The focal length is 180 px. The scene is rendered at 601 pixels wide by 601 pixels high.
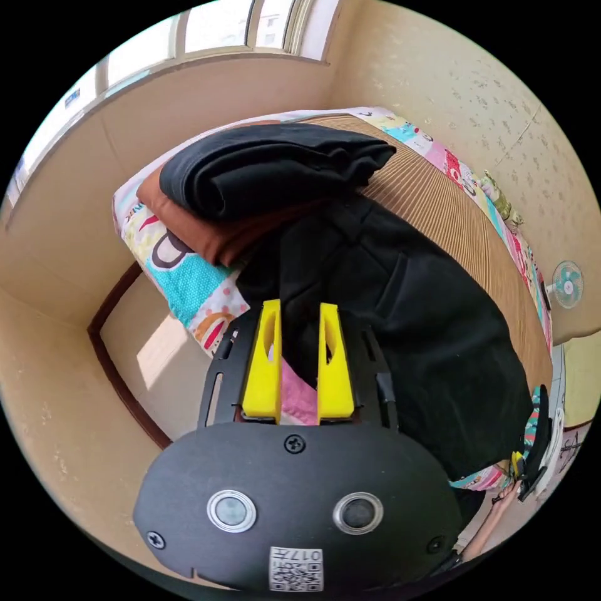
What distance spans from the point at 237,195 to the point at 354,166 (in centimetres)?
22.0

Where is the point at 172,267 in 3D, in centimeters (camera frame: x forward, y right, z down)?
(20.8, -18.9, -5.8)

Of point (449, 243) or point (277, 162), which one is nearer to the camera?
point (277, 162)

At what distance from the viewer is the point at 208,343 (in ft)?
0.69

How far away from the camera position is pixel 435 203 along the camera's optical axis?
0.40 meters

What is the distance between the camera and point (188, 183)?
13.2cm

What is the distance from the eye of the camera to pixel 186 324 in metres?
0.21

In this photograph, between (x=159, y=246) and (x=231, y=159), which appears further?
(x=159, y=246)

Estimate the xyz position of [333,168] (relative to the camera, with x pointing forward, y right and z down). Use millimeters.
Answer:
(220, 46, -214)

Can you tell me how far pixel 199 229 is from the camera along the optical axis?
0.18 metres

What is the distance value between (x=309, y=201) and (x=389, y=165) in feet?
1.42

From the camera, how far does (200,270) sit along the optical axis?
215 millimetres

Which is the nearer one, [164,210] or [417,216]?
[164,210]

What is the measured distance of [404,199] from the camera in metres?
0.37

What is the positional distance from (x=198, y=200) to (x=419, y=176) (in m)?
0.69

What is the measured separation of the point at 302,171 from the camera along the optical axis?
0.577ft

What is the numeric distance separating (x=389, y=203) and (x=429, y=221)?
131mm
